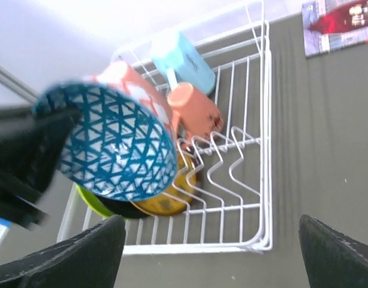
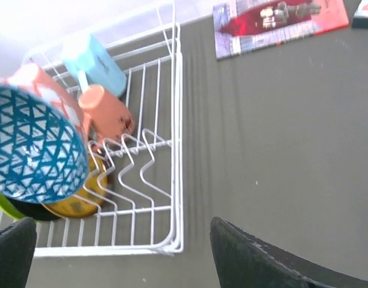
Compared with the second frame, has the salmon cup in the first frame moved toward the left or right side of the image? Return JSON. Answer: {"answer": "right"}
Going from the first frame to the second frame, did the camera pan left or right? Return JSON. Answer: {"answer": "right"}
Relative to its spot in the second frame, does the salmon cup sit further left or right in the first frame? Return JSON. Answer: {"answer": "right"}
